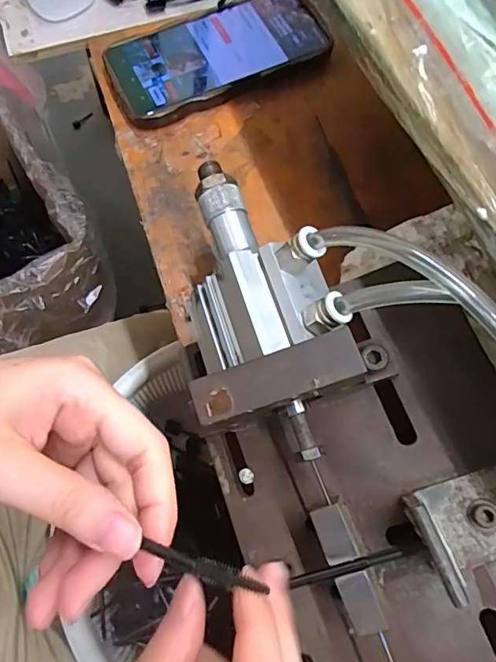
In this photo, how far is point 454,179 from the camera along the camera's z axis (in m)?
0.202

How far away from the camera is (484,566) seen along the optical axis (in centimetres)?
24.1

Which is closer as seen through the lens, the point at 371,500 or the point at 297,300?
the point at 297,300

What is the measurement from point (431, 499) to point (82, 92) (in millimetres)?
1283

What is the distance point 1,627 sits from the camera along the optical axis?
1.189 ft

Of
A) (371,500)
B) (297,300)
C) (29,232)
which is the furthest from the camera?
(29,232)

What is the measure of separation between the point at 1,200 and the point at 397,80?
0.793 meters

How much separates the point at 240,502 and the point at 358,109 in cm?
28.0

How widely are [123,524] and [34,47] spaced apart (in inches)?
14.95

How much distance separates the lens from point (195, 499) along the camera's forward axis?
52.8 centimetres

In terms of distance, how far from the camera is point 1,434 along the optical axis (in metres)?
0.166

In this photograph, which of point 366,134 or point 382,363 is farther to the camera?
point 366,134

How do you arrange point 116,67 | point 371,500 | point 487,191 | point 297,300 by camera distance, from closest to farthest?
point 487,191, point 297,300, point 371,500, point 116,67

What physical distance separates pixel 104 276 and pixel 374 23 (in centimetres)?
51.8

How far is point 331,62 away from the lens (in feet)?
1.224

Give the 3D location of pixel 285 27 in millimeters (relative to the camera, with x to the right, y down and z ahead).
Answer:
(27, -235, 373)

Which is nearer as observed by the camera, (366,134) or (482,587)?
(482,587)

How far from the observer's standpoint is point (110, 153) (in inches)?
40.60

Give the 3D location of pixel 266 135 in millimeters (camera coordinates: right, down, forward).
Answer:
(12, -144, 358)

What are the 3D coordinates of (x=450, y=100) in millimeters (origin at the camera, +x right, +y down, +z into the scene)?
(78, -92, 202)

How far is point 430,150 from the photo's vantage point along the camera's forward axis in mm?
208

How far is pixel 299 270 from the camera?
231 millimetres

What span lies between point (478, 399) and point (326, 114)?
22.9 centimetres
